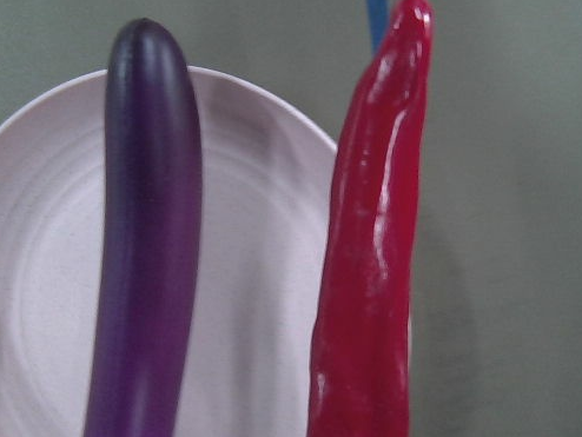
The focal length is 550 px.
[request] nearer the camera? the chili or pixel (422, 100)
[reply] The chili sits closer.
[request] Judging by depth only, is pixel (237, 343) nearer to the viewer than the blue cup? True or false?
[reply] I can't spot any blue cup.
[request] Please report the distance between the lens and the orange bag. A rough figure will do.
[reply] I can't spot any orange bag.
